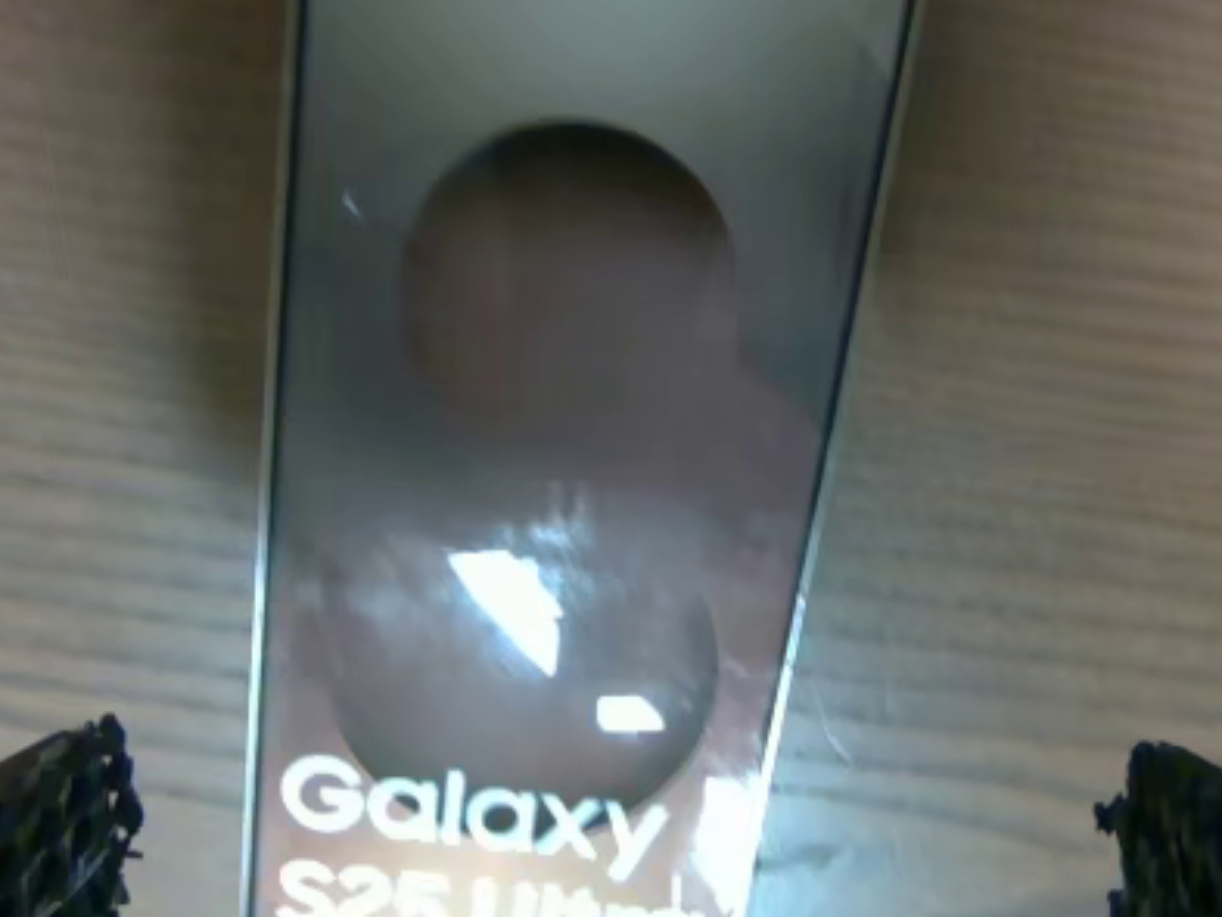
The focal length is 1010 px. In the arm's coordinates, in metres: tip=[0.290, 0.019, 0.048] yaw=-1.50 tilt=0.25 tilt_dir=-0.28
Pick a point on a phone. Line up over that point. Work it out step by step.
Phone: pixel (592, 119)
Spot straight below the gripper: (607, 597)
Offset right in the picture ≈ -0.002 m
Offset up in the picture ≈ 0.065 m
Picture right, in the arm's axes = (cos(yaw), sin(yaw)) = (cos(-1.50), sin(-1.50)) = (0.071, -0.997)
Picture up, in the arm's axes = (-sin(yaw), cos(yaw)) = (0.997, 0.071)
Move = offset right * picture right + offset up * picture up = -0.002 * (0.071, -0.997) + 0.065 * (0.997, 0.071) = (0.065, 0.007) m
Target = tip + move = (0.290, 0.019) + (0.065, 0.007) = (0.355, 0.026) m
Distance to move = sqrt(0.065^2 + 0.007^2) = 0.065 m
Lined up already (within 0.02 m)? 0.065 >= 0.02, so no
